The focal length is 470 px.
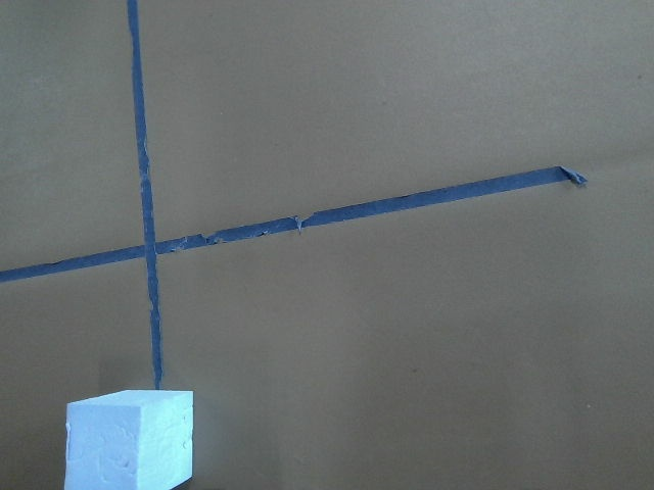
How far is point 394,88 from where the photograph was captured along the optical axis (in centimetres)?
33.8

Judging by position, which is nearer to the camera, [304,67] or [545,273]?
[545,273]

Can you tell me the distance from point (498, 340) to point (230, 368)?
0.617 feet

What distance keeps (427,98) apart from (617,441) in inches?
9.67

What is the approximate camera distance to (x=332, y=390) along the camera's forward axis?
32.4 cm

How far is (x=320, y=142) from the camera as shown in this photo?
1.144 ft

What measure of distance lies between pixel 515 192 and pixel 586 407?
0.138 m

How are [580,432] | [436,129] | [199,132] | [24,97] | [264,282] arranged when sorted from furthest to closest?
[24,97]
[199,132]
[264,282]
[436,129]
[580,432]

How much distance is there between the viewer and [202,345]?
0.355 m

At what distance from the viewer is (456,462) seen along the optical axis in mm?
297

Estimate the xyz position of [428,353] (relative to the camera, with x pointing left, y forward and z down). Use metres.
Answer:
(-0.066, 0.310, 0.072)

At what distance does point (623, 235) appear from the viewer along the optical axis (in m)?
0.287

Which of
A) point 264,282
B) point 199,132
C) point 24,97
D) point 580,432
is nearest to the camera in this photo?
point 580,432

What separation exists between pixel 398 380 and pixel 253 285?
0.404 ft

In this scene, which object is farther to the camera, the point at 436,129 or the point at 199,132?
the point at 199,132

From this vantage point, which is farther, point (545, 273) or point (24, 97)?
point (24, 97)

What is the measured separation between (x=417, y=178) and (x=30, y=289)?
0.339 m

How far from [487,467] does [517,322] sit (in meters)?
0.092

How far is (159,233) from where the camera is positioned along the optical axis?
37.7 centimetres

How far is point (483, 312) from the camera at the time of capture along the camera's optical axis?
0.304m

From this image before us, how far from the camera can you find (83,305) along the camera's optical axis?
0.389m

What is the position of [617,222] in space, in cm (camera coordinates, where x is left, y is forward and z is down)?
(-17.7, 28.9, -1.3)

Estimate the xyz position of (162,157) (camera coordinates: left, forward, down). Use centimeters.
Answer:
(13.5, 38.5, -7.0)
